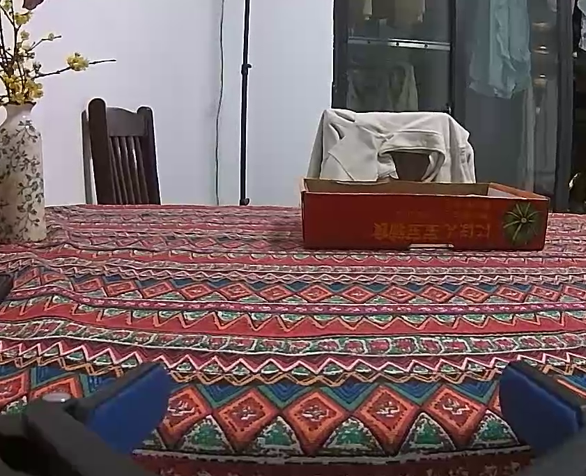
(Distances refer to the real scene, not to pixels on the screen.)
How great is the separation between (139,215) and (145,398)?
79.3cm

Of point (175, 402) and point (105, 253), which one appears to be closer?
point (175, 402)

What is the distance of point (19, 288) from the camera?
0.44m

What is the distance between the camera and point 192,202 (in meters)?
1.94

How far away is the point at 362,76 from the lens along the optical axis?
92.92 inches

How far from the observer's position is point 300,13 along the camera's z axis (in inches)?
82.95

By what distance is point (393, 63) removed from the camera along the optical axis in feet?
7.70

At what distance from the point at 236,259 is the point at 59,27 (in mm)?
698

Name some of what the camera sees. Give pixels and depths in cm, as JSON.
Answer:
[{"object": "matt cardboard tray", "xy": [423, 227], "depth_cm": 62.8}, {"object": "counter", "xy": [340, 318], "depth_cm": 39.2}]

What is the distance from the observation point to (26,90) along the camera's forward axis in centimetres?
63.1

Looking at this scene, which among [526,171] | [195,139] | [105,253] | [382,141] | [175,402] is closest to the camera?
[175,402]

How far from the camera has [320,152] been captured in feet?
5.37

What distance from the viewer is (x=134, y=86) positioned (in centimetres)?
136.9

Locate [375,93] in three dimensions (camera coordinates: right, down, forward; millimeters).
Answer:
(382, -683, 2374)

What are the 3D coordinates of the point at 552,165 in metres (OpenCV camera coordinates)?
(1.351, -0.383, 2.470)

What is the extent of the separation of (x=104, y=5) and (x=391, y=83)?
1.57m

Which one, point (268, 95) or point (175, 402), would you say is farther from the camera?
point (268, 95)

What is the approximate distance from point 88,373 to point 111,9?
3.764ft
